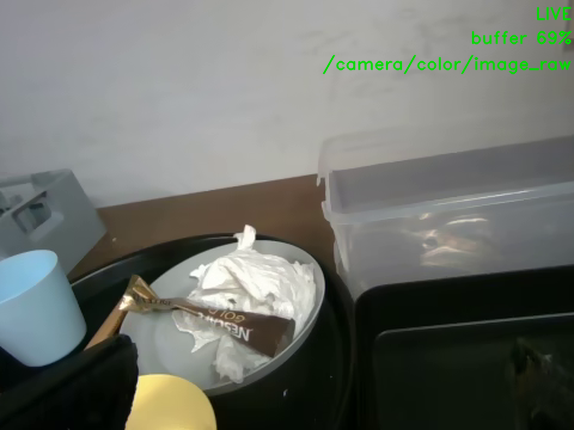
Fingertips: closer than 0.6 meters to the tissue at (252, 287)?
yes
